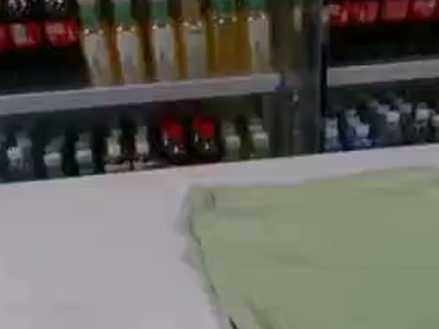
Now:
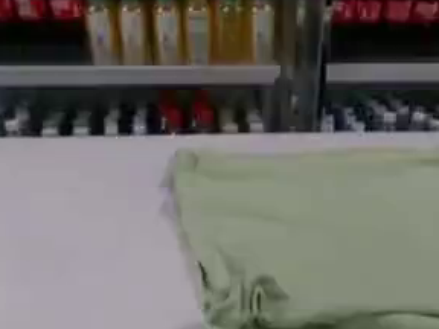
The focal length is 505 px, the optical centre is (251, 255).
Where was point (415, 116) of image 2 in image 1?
[418, 114]
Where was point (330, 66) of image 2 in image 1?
[330, 70]
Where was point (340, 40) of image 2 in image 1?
[339, 43]
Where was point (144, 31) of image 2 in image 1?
[140, 49]
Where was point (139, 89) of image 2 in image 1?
[139, 106]
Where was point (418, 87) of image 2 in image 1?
[419, 83]
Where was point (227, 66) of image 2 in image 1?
[226, 78]
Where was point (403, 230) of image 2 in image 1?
[434, 262]
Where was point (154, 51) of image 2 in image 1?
[151, 68]
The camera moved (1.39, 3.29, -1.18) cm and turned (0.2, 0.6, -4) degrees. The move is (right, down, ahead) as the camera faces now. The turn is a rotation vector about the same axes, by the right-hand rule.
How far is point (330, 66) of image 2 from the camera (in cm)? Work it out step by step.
Match in image 1: (330, 70)
Lens distortion: small
With the camera's turn undone = (330, 70) rotated by (-0.2, -0.6, 4) degrees = (337, 78)
Shift in y = 78 - 66 = 12 px
Pixels from centre = 78 - 255 = -177 px
Depth = (focal length · move down - pixels from centre · move ahead) / shift = (505 · 3.29 - (-177) · (-1.18)) / 12 = (1661.45 - 208.86) / 12 = 1452.59 / 12 = 121.0 cm
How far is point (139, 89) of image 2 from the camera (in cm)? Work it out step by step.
Match in image 1: (139, 106)
Lens distortion: small
With the camera's turn undone = (139, 106) rotated by (-0.2, -0.6, 4) degrees = (144, 100)
Shift in y = 100 - 89 = 11 px
Pixels from centre = 100 - 255 = -155 px
Depth = (focal length · move down - pixels from centre · move ahead) / shift = (505 · 3.29 - (-155) · (-1.18)) / 11 = (1661.45 - 182.9) / 11 = 1478.55 / 11 = 134.4 cm
